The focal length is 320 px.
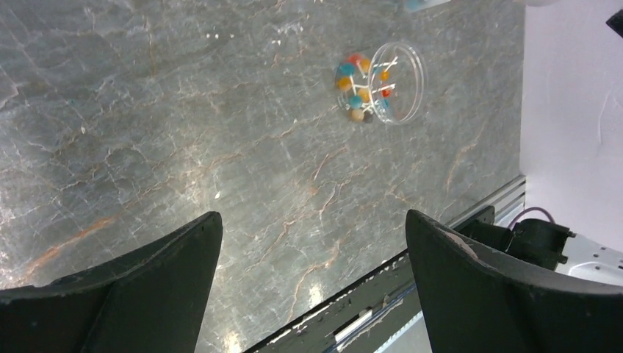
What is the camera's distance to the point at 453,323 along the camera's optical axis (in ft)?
0.317

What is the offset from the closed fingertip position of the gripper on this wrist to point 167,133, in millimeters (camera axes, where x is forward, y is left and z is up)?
(93, 112, 52)

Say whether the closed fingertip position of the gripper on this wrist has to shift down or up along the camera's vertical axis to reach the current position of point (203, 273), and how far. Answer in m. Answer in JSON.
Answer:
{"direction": "down", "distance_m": 0.019}

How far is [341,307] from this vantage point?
0.395 m

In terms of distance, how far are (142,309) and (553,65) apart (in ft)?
2.817

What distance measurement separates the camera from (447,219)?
0.543m

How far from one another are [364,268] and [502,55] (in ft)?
1.677

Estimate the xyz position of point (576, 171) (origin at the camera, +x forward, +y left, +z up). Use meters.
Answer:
(0.699, -0.578, 0.013)

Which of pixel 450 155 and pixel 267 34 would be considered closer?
pixel 267 34

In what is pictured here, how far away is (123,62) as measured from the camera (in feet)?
0.716

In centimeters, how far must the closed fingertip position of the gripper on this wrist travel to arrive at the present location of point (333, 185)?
21.3

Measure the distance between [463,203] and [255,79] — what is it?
0.457 m

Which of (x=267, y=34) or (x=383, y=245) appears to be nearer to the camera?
(x=267, y=34)

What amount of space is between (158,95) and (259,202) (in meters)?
0.126

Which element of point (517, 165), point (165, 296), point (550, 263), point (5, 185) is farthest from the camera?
point (517, 165)

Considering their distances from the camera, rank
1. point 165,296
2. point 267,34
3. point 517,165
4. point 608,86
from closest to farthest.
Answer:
point 165,296
point 267,34
point 608,86
point 517,165

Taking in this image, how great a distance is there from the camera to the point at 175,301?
0.324 feet

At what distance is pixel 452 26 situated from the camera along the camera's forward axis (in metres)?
0.486

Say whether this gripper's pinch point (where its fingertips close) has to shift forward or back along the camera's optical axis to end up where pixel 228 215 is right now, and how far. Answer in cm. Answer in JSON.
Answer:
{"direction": "forward", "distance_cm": 13.4}

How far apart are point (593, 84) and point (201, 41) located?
0.764m

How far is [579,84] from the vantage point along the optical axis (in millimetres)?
653

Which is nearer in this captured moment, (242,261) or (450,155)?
(242,261)

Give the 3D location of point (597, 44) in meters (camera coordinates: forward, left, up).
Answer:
(0.619, -0.553, 0.261)

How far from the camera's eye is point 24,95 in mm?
189

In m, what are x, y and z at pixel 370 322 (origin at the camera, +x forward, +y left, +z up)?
(0.432, -0.074, -0.198)

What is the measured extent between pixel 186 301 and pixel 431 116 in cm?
44.9

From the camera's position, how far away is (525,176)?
776 millimetres
